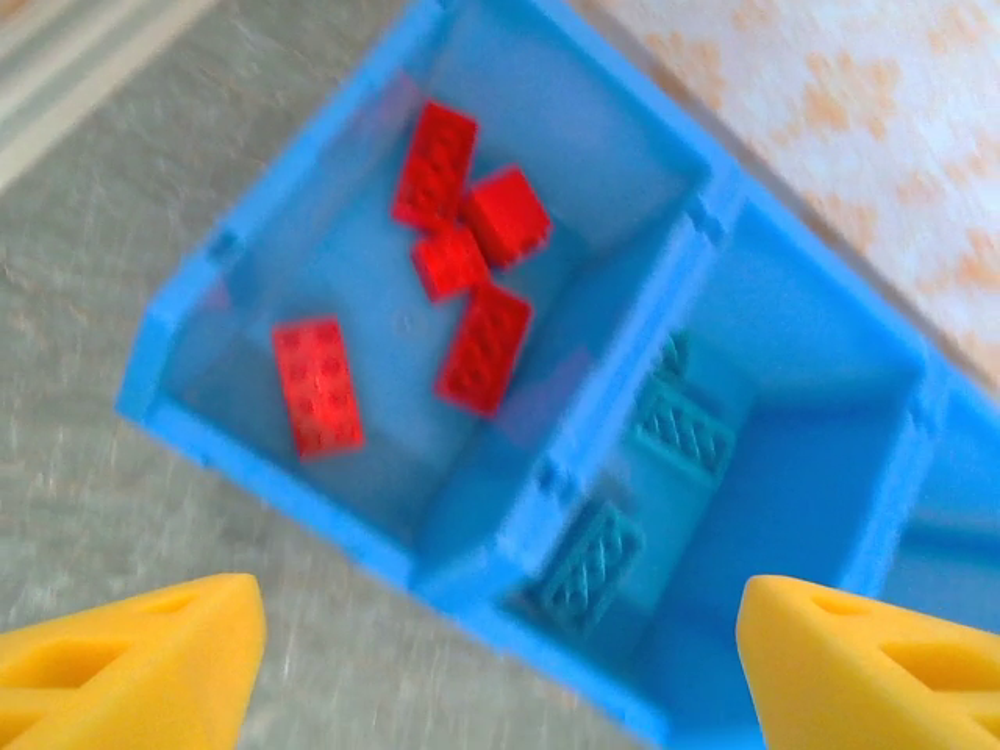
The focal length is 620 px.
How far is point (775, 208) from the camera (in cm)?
28.5
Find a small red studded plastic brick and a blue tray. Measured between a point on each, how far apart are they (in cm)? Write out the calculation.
Small red studded plastic brick: pixel (310, 352), depth ≈ 29.5 cm
Blue tray: pixel (724, 414), depth ≈ 39.5 cm
Offset in the image plane ≈ 24.0 cm
Depth offset = 39.5 - 29.5 = 10.0 cm
Distance = sqrt(offset in the image plane^2 + depth offset^2) = sqrt(24.0^2 + 10.0^2) = 26.0 cm
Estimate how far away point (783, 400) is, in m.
0.383
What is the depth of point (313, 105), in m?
0.332
